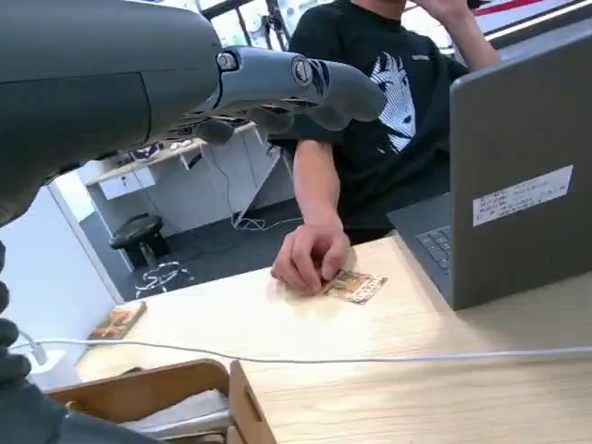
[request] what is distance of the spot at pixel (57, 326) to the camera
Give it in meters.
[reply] 0.477
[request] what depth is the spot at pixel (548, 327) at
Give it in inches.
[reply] 12.2
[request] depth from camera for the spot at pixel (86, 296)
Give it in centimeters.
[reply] 53.1
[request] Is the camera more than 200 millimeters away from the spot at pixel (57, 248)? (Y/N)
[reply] Y
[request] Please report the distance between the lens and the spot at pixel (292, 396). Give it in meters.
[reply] 0.332
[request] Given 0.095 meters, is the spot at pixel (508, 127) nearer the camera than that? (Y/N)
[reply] N
